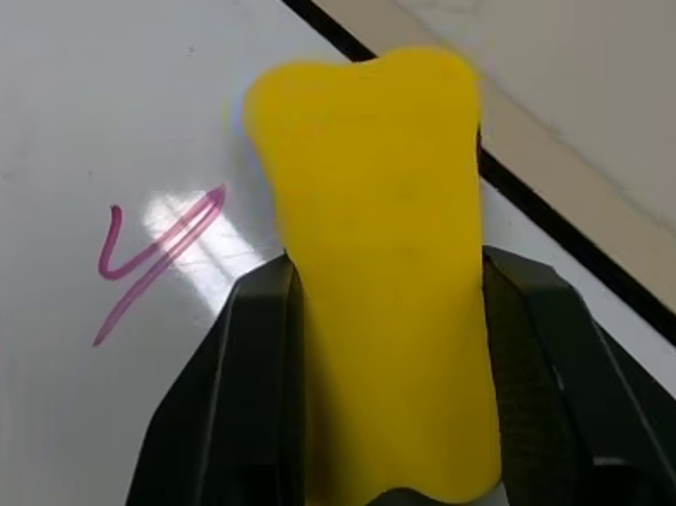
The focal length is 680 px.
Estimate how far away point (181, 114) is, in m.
0.141
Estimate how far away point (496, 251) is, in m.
0.100
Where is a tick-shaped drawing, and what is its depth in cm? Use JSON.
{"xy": [155, 251], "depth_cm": 13.0}
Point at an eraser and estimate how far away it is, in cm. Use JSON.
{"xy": [383, 287], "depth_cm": 9.3}
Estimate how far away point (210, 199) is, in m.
0.134
